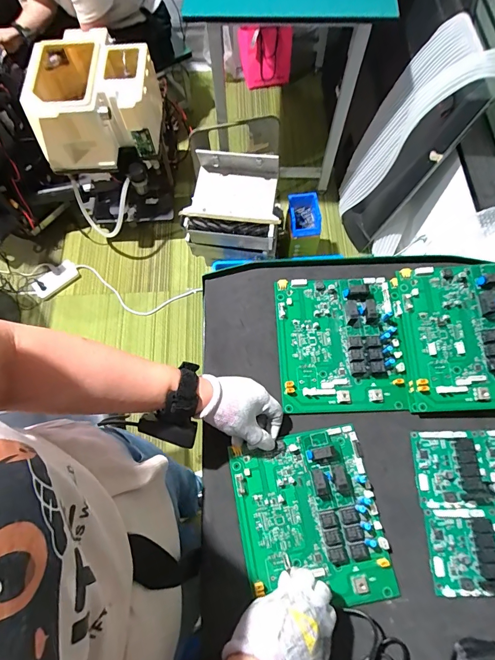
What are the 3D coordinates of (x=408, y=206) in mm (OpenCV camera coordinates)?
(574, -438, 1320)

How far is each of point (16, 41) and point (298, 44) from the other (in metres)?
1.198

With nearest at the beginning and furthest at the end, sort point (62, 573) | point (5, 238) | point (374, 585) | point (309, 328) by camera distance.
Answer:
1. point (62, 573)
2. point (374, 585)
3. point (309, 328)
4. point (5, 238)

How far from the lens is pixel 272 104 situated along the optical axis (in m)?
1.906

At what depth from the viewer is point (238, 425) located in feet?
1.403

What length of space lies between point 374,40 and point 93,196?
1.134 metres

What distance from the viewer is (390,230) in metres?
1.390

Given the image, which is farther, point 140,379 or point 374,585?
point 374,585

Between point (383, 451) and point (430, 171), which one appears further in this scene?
point (430, 171)

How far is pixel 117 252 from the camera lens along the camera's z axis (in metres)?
1.578

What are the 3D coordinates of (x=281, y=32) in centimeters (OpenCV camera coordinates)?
(14.4, -126.6, 158.6)

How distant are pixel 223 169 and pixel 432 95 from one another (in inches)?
25.35

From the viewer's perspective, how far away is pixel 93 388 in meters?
0.360

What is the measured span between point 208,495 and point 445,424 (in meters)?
0.330

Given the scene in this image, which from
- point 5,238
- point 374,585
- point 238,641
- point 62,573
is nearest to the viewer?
point 62,573

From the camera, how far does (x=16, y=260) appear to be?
5.251 ft

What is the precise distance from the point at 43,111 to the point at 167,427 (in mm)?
1263

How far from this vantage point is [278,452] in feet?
1.572

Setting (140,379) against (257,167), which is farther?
(257,167)

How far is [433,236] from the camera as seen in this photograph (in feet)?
4.257

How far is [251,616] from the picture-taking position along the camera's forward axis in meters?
0.347

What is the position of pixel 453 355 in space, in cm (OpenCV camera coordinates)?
(28.1, 3.6, 50.3)

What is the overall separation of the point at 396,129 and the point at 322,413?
1122mm
